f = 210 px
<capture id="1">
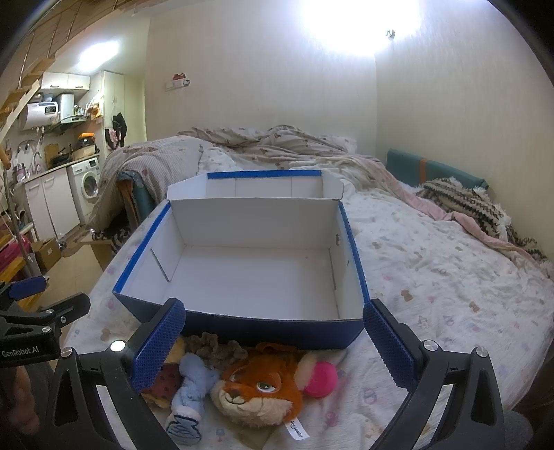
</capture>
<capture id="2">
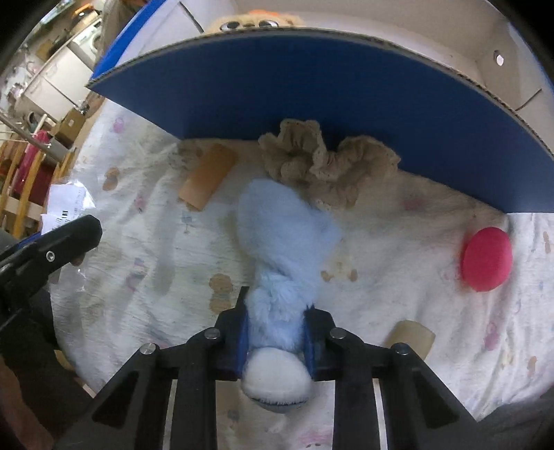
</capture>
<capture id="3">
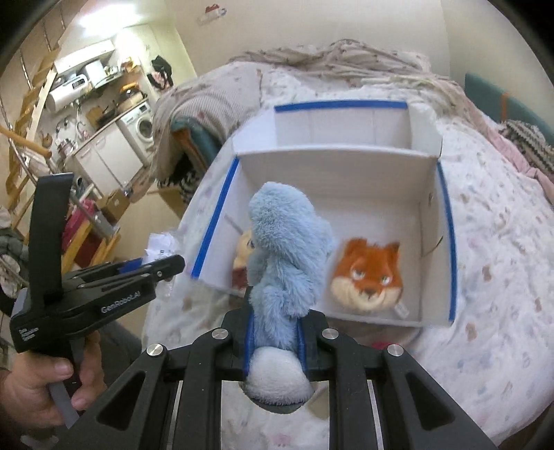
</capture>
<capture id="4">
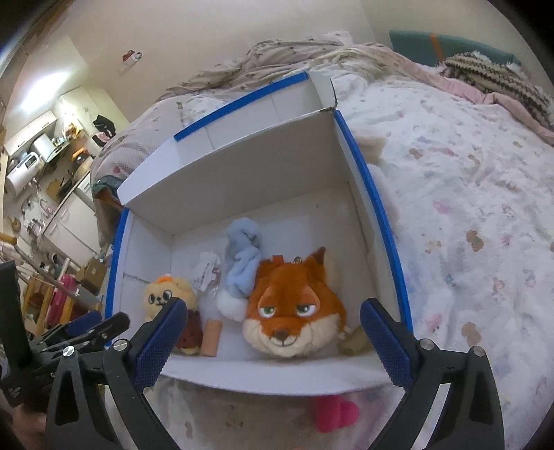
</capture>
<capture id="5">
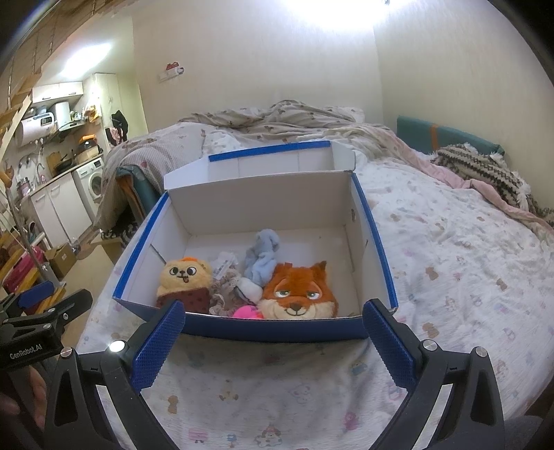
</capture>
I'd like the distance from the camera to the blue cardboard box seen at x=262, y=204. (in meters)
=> 0.375
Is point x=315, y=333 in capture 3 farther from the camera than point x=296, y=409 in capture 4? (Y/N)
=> N
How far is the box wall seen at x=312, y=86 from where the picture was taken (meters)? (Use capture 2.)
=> 0.070
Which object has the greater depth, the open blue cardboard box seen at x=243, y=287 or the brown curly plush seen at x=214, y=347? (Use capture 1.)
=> open blue cardboard box
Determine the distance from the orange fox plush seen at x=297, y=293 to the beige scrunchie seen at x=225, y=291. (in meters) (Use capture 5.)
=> 0.114
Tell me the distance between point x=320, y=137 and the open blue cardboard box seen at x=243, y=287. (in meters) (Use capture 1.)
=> 1.416
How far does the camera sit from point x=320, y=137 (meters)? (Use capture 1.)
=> 1.439
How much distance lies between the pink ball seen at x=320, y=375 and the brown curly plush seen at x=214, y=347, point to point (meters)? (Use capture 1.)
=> 0.144
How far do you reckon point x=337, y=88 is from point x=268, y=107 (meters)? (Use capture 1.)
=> 0.647
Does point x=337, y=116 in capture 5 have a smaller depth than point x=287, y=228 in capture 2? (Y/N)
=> N
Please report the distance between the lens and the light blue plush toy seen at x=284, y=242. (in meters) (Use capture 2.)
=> 0.092
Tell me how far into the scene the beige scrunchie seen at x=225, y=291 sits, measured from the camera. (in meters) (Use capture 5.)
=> 0.312
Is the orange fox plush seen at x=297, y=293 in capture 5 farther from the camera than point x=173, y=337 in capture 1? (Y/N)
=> Y
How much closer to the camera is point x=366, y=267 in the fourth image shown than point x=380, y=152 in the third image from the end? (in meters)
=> 0.039
